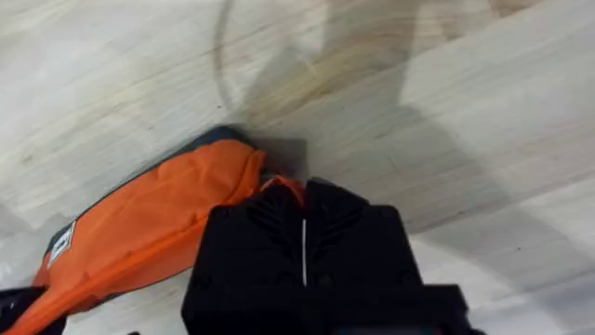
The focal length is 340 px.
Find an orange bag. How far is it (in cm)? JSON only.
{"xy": [126, 246], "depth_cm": 21.4}
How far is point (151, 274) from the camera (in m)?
0.22
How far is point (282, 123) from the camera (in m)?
0.26
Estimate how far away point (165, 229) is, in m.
0.21
